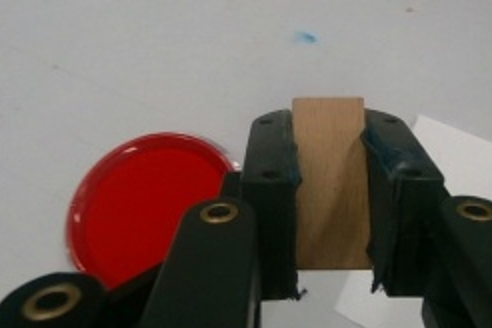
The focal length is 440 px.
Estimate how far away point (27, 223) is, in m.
0.201
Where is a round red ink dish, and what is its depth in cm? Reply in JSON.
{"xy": [159, 175], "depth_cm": 19.3}
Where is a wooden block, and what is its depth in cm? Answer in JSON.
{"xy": [333, 201], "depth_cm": 9.9}
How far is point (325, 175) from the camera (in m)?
0.100
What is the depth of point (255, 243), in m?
0.070
